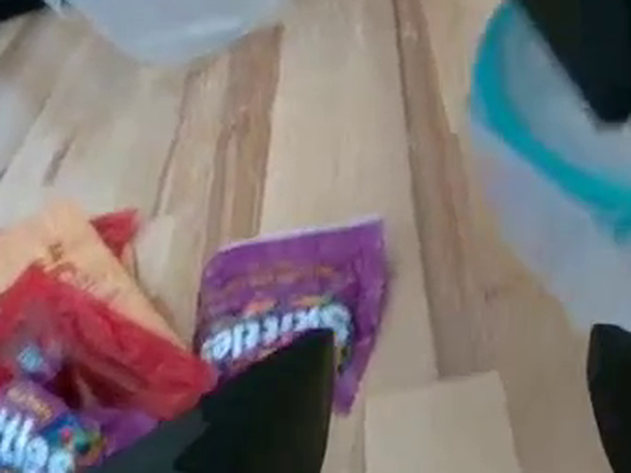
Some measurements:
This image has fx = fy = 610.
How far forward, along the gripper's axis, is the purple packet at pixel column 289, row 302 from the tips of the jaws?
9.1 cm.
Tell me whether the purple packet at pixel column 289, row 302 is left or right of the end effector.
Left.
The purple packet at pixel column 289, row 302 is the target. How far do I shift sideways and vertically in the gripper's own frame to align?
5.0 cm to the left; 3.2 cm down.
